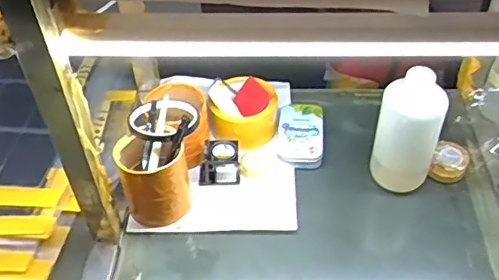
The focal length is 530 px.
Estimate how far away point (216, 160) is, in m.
0.692
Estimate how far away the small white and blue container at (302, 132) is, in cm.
76.4
